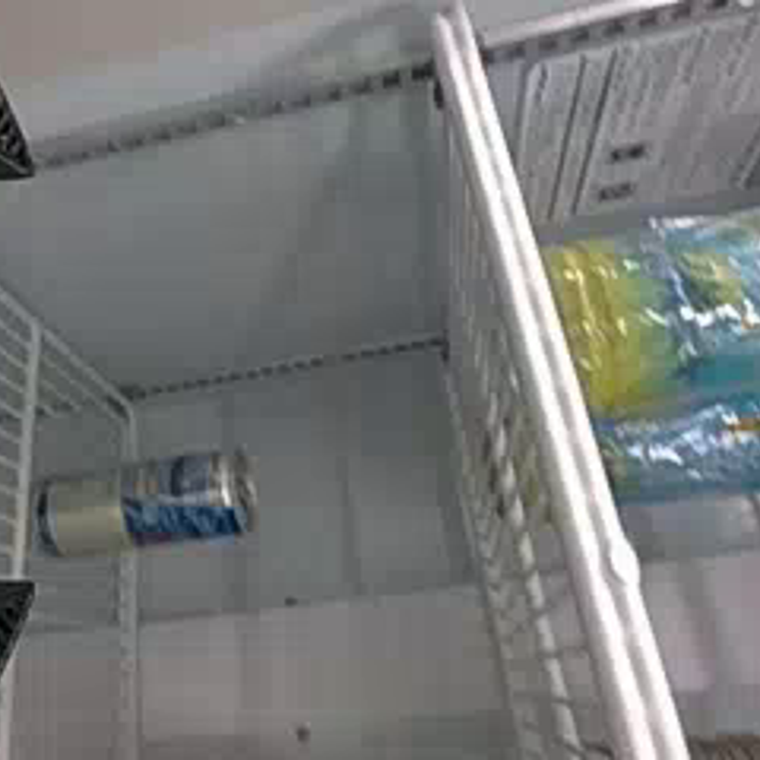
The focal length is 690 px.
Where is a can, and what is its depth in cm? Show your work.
Pixel: (172, 498)
Edges: (140, 463), (150, 542)
Span in pixels = √((150 − 140)² + (542 − 463)²) = 80 px
True span ≈ 4.7 cm
Distance from the camera = focal length × true span ÷ span in pixels = 690 × 4.7 ÷ 80 = 40.5 cm
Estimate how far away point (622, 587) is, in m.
0.171
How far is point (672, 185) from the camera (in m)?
0.404
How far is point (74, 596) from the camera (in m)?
0.553
